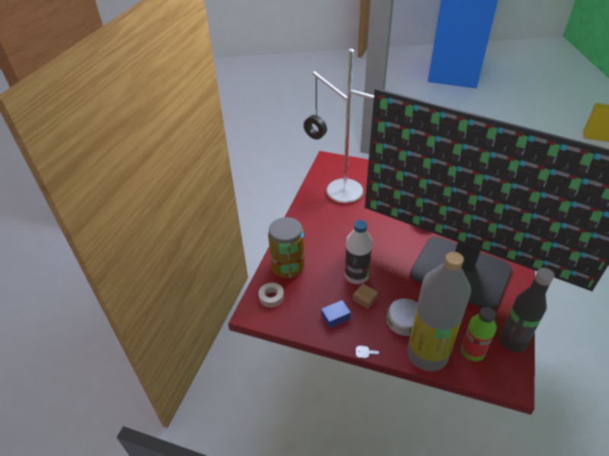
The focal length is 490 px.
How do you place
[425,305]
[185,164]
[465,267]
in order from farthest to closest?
1. [185,164]
2. [465,267]
3. [425,305]

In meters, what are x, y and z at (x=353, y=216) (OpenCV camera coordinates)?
(0.140, -0.034, 1.404)

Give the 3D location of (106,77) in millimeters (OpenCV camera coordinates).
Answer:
(-440, -335, 1095)

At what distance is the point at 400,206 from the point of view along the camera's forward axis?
1211 mm

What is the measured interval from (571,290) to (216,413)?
160.1 centimetres

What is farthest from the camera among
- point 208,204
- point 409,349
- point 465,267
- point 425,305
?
point 208,204

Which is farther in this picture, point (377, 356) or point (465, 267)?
point (465, 267)

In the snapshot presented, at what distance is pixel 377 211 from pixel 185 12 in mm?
750

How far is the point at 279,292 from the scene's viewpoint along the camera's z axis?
1189 mm

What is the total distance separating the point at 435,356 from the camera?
39.76 inches

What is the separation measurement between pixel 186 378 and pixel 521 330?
49.84 inches

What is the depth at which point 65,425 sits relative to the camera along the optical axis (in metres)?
1.799

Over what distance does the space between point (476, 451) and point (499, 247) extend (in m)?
0.937

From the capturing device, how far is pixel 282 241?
45.36 inches

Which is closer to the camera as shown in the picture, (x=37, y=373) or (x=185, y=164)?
(x=185, y=164)

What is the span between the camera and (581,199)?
95.2cm

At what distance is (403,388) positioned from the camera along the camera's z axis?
187.2 cm

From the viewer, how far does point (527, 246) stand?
108.5 centimetres

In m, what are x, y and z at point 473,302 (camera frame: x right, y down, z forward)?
(0.401, 0.177, 1.168)

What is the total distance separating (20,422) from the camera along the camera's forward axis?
181.3 cm

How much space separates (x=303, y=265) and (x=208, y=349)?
93.9 cm

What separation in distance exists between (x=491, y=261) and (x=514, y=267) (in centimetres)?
5.9
